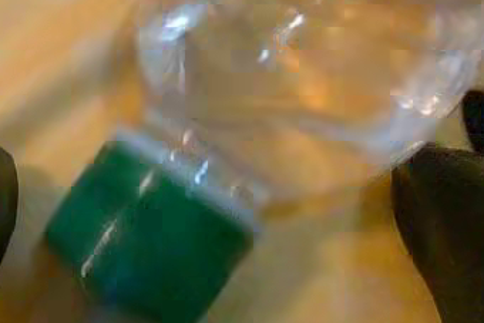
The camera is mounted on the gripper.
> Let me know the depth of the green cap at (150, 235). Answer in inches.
3.5 in
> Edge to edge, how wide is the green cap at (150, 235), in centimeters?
2.9 cm
